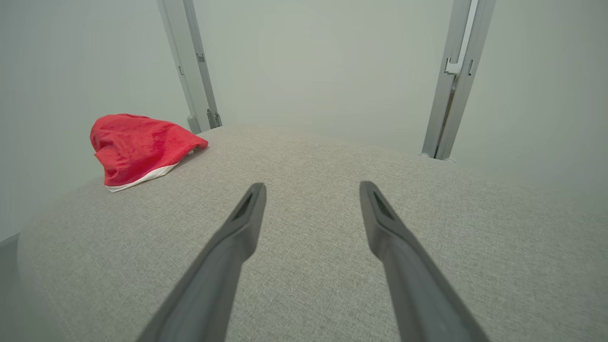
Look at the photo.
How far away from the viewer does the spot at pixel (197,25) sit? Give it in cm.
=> 100.3 cm.
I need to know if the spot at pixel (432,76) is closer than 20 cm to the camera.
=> No.
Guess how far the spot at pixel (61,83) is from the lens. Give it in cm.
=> 72.8 cm.
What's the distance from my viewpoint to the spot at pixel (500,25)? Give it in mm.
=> 485 mm.
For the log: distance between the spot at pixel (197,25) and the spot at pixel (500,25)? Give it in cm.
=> 107.3 cm.
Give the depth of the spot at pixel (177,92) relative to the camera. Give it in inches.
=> 41.7 in.
